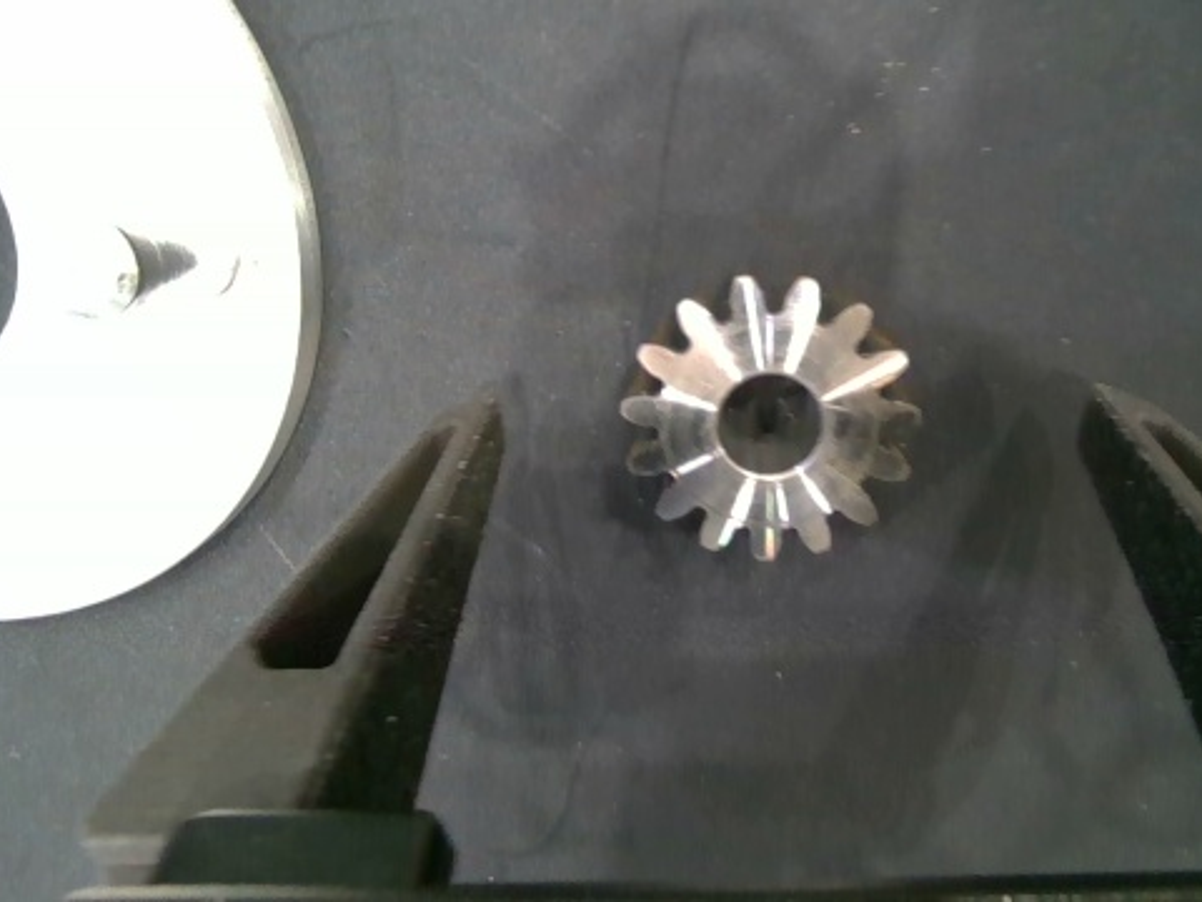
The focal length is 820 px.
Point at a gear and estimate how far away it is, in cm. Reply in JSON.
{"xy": [772, 414], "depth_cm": 12.4}
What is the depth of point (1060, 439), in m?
0.140
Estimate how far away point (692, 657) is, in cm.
15.5
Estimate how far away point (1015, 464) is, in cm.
14.2
